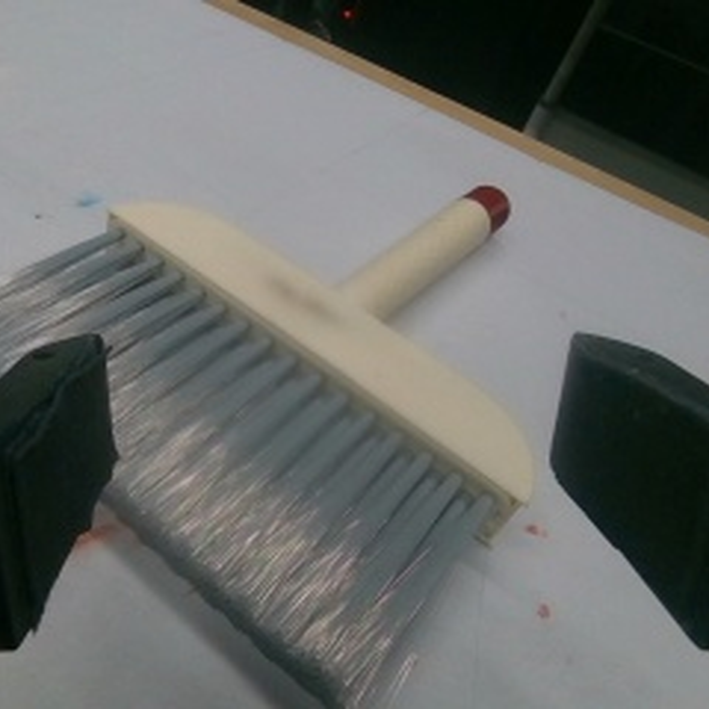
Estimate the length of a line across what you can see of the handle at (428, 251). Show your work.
Actual span ≈ 2.1 cm
Edge pixels: (414, 232), (444, 272)
Span in the image = √((444 - 414)² + (272 - 232)²) = 50 px
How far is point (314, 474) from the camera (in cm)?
16.7
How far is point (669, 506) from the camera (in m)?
0.076
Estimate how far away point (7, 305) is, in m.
0.186
